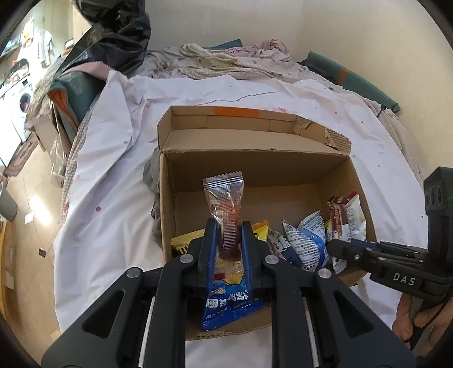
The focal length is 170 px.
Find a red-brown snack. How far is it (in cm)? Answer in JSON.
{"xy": [225, 195], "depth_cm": 12.0}
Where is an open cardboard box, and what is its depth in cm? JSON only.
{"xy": [255, 167], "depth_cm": 22.5}
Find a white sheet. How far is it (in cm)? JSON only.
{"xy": [113, 158], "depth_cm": 30.7}
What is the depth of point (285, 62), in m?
0.842
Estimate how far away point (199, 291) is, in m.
0.065
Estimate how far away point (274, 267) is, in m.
0.071
